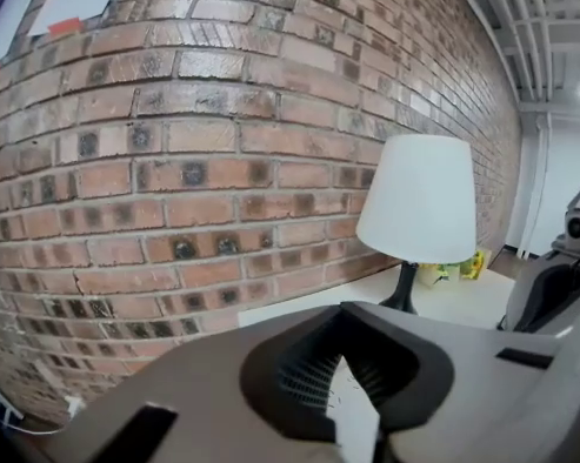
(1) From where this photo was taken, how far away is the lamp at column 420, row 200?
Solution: about 18.1cm
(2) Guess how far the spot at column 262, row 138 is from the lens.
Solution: about 29.1cm
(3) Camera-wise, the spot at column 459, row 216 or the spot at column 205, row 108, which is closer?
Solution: the spot at column 459, row 216
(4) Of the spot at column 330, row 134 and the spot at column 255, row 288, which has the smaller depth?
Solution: the spot at column 330, row 134
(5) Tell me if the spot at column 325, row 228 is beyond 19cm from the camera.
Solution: yes
